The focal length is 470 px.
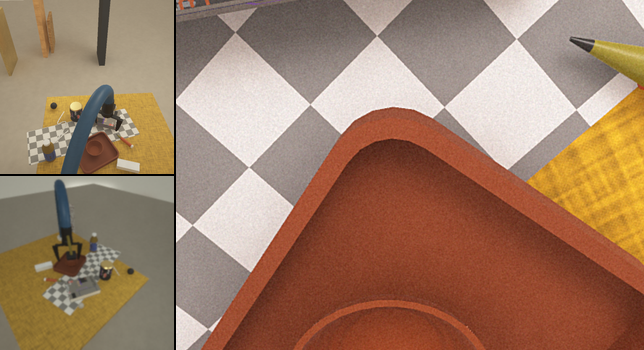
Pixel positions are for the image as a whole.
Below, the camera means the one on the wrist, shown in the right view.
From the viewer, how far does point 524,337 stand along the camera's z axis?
22.3 centimetres

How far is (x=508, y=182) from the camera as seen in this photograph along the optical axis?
177mm

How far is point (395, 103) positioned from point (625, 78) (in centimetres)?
9.3

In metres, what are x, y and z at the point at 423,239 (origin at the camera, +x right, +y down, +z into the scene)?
(0.006, 0.029, 0.207)

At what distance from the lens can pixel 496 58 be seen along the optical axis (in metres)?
0.186

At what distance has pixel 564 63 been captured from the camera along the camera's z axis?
18.6 centimetres

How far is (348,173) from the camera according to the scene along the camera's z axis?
0.197 m

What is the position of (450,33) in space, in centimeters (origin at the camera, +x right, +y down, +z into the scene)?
(1.6, -5.5, 18.3)

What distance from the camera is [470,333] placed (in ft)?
0.613

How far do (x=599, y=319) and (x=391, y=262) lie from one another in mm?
103

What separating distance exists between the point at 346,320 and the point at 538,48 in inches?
5.65

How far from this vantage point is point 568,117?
193 mm

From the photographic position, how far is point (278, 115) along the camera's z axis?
0.633ft

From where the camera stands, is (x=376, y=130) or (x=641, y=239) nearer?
(x=376, y=130)

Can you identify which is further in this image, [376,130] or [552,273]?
[552,273]

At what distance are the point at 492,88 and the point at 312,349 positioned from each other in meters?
0.136
